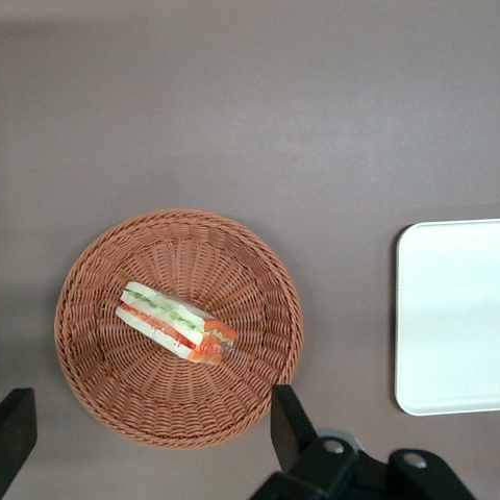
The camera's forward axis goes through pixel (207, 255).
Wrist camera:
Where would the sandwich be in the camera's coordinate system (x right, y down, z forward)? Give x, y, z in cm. (-3.2, 7.0, 42.5)
